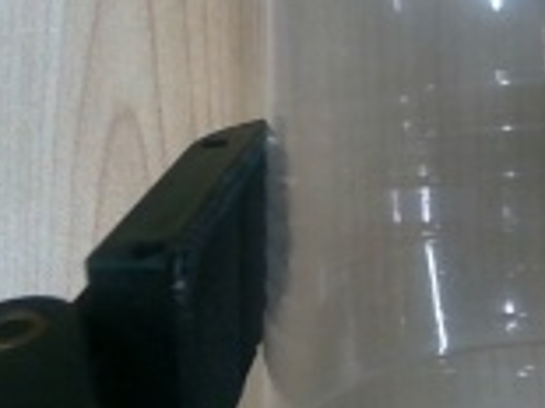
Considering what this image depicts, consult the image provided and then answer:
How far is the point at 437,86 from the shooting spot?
0.302 ft

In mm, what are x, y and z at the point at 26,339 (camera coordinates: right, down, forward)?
(-20, 11, 73)

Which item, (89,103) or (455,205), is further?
(89,103)

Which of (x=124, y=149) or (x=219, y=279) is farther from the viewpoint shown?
(x=124, y=149)

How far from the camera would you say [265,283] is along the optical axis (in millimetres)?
97

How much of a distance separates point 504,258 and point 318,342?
25 millimetres

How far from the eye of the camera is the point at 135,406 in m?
0.08

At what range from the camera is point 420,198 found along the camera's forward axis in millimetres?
92

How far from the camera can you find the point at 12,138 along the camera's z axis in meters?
0.19

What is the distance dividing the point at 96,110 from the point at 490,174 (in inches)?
4.76

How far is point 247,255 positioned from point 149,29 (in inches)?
4.46

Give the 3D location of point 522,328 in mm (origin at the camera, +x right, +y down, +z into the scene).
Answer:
(30, 15, 90)

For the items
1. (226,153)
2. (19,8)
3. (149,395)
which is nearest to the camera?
(149,395)

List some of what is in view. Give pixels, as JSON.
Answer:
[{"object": "clear cup", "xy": [525, 177]}]

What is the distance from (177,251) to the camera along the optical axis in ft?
0.24

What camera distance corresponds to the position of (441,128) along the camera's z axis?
3.61 inches

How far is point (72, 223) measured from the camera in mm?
192

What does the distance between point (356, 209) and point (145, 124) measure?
0.351 feet
